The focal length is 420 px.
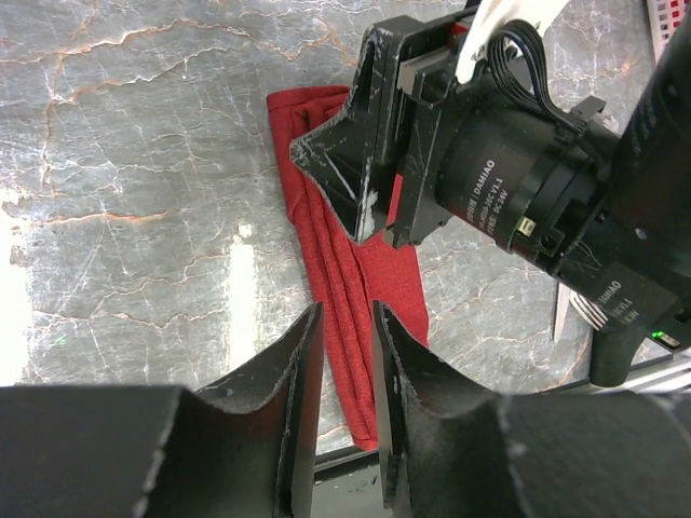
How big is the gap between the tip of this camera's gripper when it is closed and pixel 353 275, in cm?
15.1

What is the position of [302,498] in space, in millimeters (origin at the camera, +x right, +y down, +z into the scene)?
(-12, 60, 107)

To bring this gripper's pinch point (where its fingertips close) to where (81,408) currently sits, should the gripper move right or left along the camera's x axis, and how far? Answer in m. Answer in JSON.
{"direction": "left", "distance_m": 0.020}

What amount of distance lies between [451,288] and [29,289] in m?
0.30

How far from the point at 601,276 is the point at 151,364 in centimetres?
24.5

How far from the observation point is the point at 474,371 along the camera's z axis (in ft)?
1.35

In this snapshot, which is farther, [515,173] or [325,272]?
[325,272]

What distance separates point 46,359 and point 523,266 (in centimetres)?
39.6

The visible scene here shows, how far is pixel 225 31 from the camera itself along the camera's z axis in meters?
0.25

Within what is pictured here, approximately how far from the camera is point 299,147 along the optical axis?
23.1 centimetres

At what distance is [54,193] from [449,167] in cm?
20.3

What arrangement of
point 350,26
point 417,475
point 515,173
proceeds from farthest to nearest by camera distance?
point 350,26 > point 515,173 > point 417,475

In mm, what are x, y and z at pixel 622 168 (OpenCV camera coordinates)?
(78, -26, 121)

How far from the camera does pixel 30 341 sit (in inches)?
8.86

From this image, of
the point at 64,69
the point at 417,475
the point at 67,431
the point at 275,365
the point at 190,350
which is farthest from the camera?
the point at 190,350

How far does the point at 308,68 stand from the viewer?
283 mm

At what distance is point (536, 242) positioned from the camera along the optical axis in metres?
0.16

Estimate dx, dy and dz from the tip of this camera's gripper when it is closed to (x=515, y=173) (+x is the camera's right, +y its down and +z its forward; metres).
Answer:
(0.061, -0.050, 0.003)

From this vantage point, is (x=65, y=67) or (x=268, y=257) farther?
(x=268, y=257)

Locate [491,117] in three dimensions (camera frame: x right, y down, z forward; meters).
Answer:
(0.053, -0.054, 0.158)

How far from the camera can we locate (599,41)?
0.44 metres

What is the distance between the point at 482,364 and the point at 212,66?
34.5cm

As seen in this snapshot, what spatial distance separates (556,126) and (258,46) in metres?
0.19

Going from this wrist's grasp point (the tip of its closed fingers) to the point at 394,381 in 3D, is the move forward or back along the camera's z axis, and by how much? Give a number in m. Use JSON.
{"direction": "back", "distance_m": 0.056}

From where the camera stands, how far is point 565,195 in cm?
14.4

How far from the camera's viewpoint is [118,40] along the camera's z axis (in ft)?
0.74
